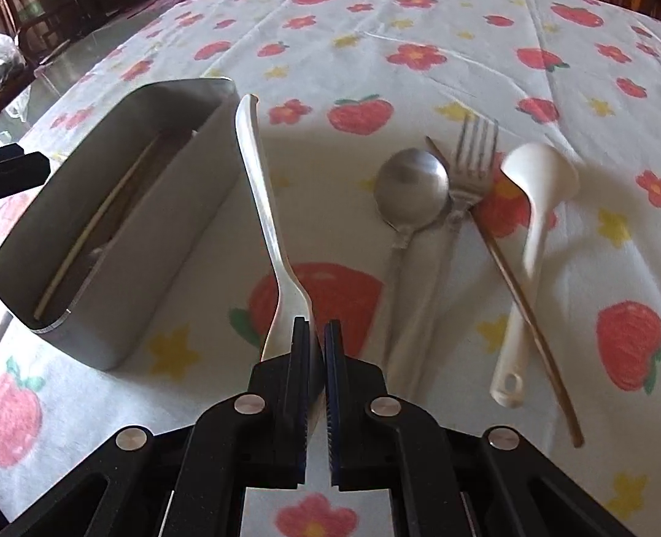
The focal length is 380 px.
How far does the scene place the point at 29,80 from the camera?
118.9 cm

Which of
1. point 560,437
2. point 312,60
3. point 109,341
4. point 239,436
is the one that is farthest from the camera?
point 312,60

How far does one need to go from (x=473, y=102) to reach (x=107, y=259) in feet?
0.894

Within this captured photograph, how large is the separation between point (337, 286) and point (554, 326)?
0.374ft

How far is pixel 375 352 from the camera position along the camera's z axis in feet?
0.559

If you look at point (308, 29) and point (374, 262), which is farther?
point (308, 29)

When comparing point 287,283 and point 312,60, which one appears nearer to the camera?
point 287,283

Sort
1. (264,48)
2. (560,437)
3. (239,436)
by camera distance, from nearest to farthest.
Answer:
1. (239,436)
2. (560,437)
3. (264,48)

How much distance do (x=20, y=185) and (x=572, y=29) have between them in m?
0.543

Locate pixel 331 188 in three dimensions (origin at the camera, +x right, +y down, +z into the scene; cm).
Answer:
(0.1, -5.0, 23.4)

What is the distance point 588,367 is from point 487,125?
179 millimetres

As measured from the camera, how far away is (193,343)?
0.630 feet

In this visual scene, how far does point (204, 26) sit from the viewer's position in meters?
0.477

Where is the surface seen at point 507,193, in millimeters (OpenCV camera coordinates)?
(108, -44, 209)

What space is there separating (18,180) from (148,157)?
158 millimetres

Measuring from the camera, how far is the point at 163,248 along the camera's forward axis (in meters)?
0.201

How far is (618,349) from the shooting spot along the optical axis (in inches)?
5.75

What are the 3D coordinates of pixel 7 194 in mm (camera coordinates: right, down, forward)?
(-164, -34, 137)

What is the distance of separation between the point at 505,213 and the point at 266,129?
0.189m

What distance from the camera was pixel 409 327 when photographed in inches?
6.96

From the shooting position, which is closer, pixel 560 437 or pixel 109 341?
pixel 560 437

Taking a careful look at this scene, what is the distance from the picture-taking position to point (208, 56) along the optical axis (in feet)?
1.299

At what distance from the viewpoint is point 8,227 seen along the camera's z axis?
295mm
